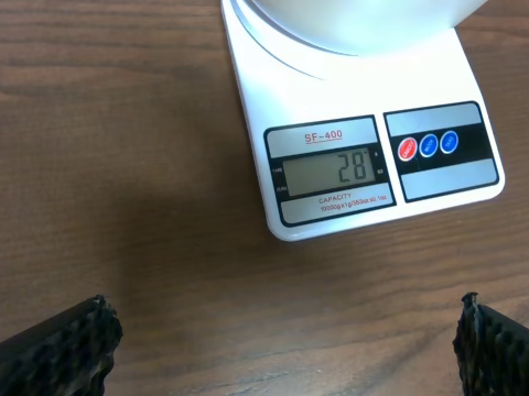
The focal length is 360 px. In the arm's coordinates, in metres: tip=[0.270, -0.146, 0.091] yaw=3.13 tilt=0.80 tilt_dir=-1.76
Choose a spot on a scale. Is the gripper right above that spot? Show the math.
Scale: at (374, 147)
Going straight down, the gripper lands at: (254, 322)
Error right in the picture ≈ 0.063 m
Error up in the picture ≈ 0.097 m
Picture right, in the arm's axes = (cos(yaw), sin(yaw)) = (cos(3.13), sin(3.13)) = (-1.000, 0.012)
Picture up, in the arm's axes = (-sin(yaw), cos(yaw)) = (-0.012, -1.000)
Move = error right × picture right + error up × picture up = 0.063 × (-1.000, 0.012) + 0.097 × (-0.012, -1.000) = (-0.064, -0.096) m
Target = tip + move = (0.270, -0.146) + (-0.064, -0.096) = (0.206, -0.242) m
Distance to move = √((-0.064)² + (-0.096)²) = 0.115 m
Lined up (within 0.02 m)? 0.115 ≥ 0.02, so no
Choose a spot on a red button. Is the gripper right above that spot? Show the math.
Red button: at (409, 144)
Going straight down, the gripper lands at: (254, 322)
Error right in the picture ≈ 0.086 m
Error up in the picture ≈ 0.101 m
Picture right, in the arm's axes = (cos(yaw), sin(yaw)) = (cos(3.13), sin(3.13)) = (-1.000, 0.012)
Picture up, in the arm's axes = (-sin(yaw), cos(yaw)) = (-0.012, -1.000)
Move = error right × picture right + error up × picture up = 0.086 × (-1.000, 0.012) + 0.101 × (-0.012, -1.000) = (-0.087, -0.100) m
Target = tip + move = (0.270, -0.146) + (-0.087, -0.100) = (0.183, -0.246) m
Distance to move = √((-0.087)² + (-0.100)²) = 0.133 m
Lined up (within 0.02 m)? 0.133 ≥ 0.02, so no
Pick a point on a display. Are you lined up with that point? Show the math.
Display: at (337, 169)
Going straight down, the gripper lands at: (254, 322)
Error right in the picture ≈ 0.041 m
Error up in the picture ≈ 0.081 m
Picture right, in the arm's axes = (cos(yaw), sin(yaw)) = (cos(3.13), sin(3.13)) = (-1.000, 0.012)
Picture up, in the arm's axes = (-sin(yaw), cos(yaw)) = (-0.012, -1.000)
Move = error right × picture right + error up × picture up = 0.041 × (-1.000, 0.012) + 0.081 × (-0.012, -1.000) = (-0.042, -0.081) m
Target = tip + move = (0.270, -0.146) + (-0.042, -0.081) = (0.228, -0.227) m
Distance to move = √((-0.042)² + (-0.081)²) = 0.091 m
Lined up (within 0.02 m)? 0.091 ≥ 0.02, so no
